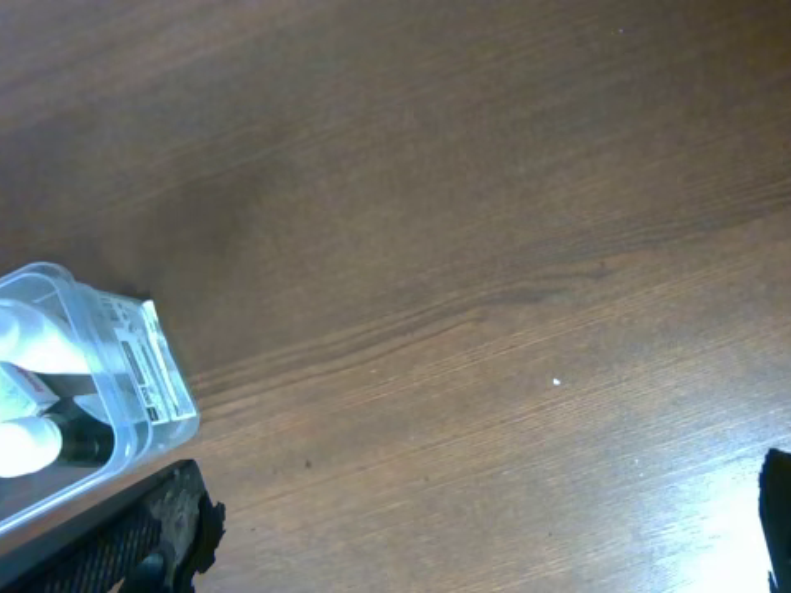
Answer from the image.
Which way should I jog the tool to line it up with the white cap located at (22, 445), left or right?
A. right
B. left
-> B
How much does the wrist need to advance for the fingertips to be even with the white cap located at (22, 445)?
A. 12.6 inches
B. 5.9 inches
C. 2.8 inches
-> B
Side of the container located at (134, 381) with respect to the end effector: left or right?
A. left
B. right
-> A
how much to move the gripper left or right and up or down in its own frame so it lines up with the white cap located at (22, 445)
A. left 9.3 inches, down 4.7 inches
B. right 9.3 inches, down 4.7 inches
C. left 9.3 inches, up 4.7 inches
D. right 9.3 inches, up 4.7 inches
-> A
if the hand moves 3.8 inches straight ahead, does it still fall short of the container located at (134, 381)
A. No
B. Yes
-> B
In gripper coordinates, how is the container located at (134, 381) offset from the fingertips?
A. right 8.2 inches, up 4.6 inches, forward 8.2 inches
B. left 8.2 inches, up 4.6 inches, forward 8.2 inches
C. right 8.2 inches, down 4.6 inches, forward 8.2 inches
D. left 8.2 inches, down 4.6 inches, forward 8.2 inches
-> D
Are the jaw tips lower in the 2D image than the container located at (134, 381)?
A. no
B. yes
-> B
